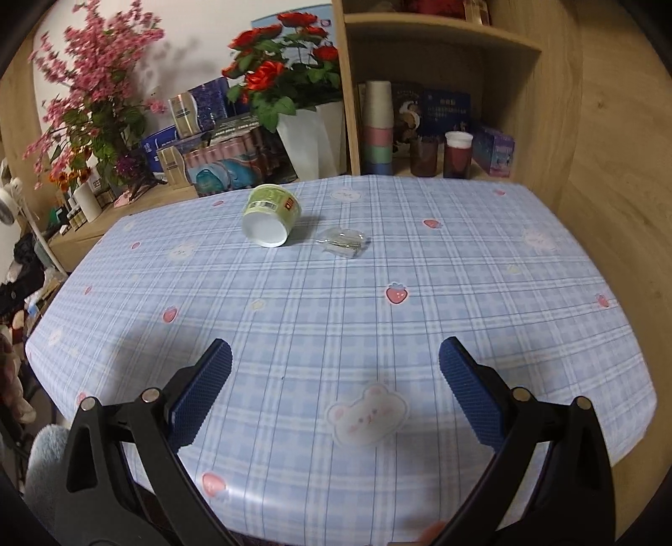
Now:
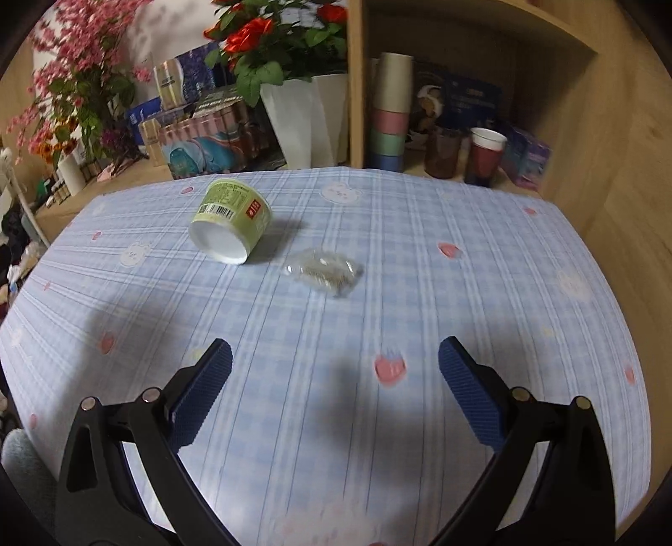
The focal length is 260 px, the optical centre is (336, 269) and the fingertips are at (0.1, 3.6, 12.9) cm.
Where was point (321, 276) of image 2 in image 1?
[342, 244]
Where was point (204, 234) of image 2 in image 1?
[252, 225]
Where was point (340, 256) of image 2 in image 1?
[353, 231]
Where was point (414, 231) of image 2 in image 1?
[405, 214]
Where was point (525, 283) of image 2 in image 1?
[493, 241]
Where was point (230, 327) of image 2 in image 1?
[278, 289]
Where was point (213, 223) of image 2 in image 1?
[263, 213]
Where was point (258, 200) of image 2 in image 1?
[292, 198]
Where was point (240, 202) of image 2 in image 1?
[280, 199]
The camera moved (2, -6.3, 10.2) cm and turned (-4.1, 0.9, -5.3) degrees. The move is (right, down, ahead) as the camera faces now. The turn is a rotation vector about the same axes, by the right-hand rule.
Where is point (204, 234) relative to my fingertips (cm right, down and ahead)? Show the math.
Same point in image 1: (252, 225)
Lens distortion: too large to triangulate
Estimated depth ≈ 24.2 cm
Right of the camera ≈ -13.7 cm
Down from the camera ≈ -3.6 cm
Offset = (right, down, depth) - fingertips = (-13.7, -3.6, 24.2) - (0.1, 3.6, 12.9) = (-13.8, -7.2, 11.3) cm
Is that point where the fingertips would close? no
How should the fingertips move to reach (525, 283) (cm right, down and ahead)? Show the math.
Same point in image 1: (493, 241)
Lens distortion: too large to triangulate
Estimated depth ≈ 23.8 cm
Right of the camera ≈ 21.5 cm
Down from the camera ≈ 1.6 cm
Offset = (right, down, depth) - fingertips = (21.5, 1.6, 23.8) - (0.1, 3.6, 12.9) = (21.4, -2.0, 10.9) cm
Is that point where the fingertips would close? no
